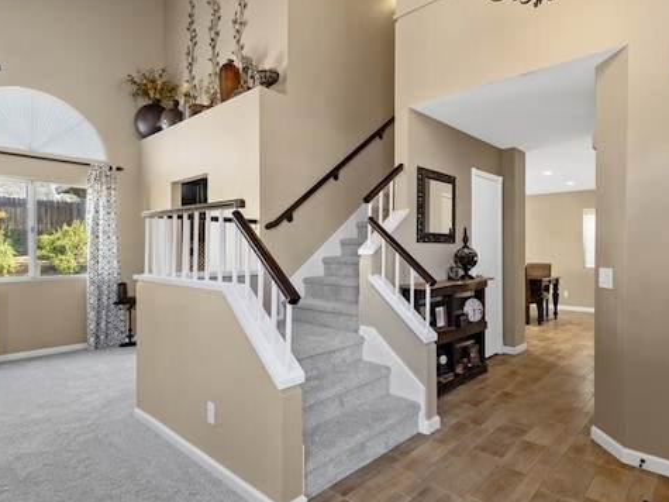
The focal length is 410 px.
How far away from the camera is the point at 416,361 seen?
3.11m

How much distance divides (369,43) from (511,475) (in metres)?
4.74

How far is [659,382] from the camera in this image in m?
2.40

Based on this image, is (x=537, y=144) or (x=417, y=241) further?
(x=537, y=144)

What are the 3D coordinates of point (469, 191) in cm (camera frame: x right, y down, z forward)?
(159, -70, 463)

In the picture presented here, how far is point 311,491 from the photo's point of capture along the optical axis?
2.32m

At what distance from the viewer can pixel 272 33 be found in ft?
14.1

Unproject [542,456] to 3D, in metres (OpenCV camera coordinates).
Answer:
(1.40, 1.37, 2.63)

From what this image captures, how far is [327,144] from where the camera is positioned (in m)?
4.50

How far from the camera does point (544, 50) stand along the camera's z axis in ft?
9.29

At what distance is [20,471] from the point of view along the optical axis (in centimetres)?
270

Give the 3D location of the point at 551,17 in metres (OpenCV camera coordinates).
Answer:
(1.56, -1.67, 2.79)

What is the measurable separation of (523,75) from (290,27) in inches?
95.0

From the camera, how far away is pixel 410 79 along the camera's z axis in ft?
12.3

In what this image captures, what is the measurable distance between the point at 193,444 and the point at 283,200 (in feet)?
7.38

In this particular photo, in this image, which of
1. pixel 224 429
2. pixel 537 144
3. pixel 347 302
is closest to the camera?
pixel 224 429

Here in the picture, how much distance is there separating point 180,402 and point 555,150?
5.55 meters

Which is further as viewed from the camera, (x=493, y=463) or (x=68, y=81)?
(x=68, y=81)

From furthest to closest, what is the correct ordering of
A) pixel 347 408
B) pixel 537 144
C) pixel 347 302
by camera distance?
pixel 537 144 → pixel 347 302 → pixel 347 408

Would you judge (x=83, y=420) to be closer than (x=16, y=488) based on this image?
No

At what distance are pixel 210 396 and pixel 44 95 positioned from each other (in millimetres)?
4929

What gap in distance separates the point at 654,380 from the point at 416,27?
3378 millimetres

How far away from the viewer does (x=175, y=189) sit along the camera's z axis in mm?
5451
